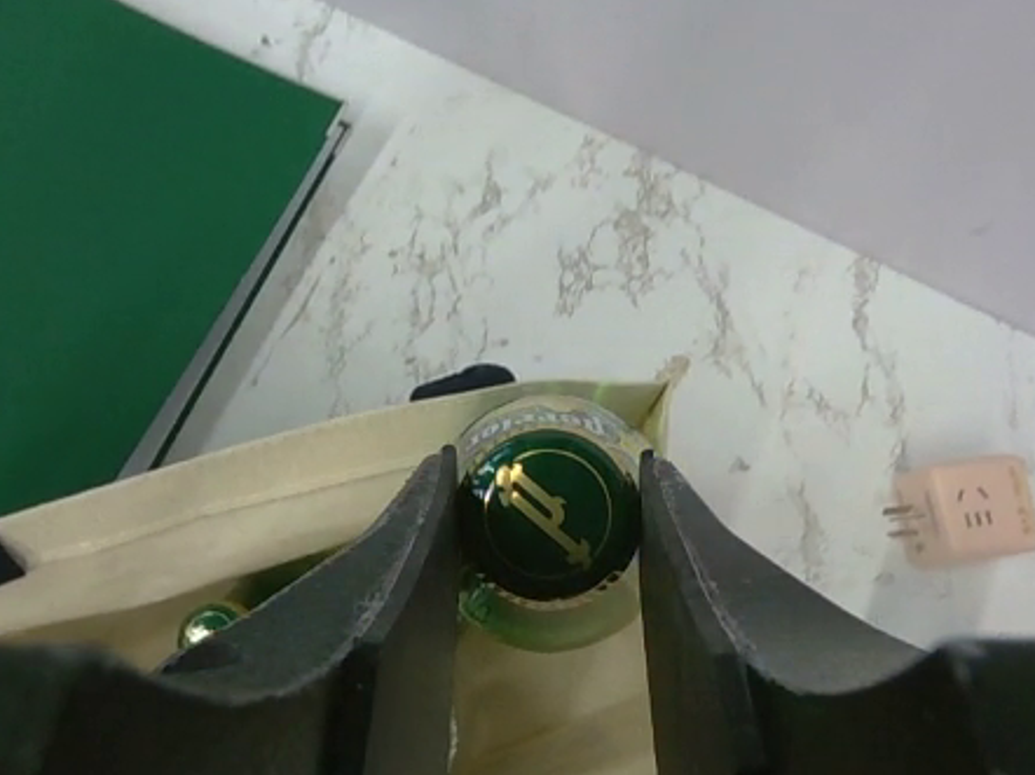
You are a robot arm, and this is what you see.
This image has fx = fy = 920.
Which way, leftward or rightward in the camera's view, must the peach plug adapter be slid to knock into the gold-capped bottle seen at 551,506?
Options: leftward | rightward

leftward

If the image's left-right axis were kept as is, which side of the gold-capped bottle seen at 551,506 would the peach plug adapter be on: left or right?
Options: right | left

right

